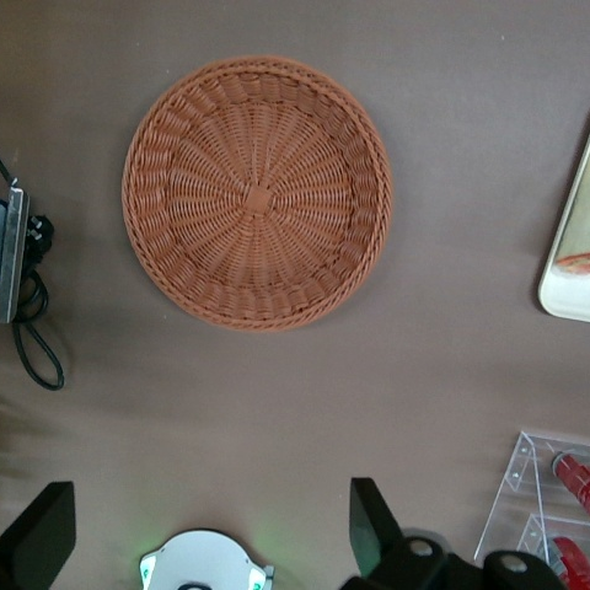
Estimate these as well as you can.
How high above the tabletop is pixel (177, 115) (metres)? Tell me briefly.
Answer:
Its height is 0.033 m.
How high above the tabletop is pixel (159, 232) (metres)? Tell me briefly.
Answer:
Its height is 0.027 m.
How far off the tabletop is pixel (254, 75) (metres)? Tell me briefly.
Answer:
Its height is 0.046 m.
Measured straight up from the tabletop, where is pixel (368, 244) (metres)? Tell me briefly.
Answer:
Its height is 0.048 m.
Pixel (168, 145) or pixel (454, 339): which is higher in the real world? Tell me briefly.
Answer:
Pixel (168, 145) is higher.
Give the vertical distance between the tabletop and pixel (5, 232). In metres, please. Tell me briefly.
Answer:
It's 0.080 m up.
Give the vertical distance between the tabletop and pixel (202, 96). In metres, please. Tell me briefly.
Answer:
Its height is 0.034 m.
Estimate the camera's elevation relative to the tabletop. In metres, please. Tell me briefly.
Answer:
It's 0.582 m up.
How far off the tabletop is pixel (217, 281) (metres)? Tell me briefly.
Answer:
It's 0.016 m up.
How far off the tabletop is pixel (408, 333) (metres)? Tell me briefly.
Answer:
Its height is 0.000 m.
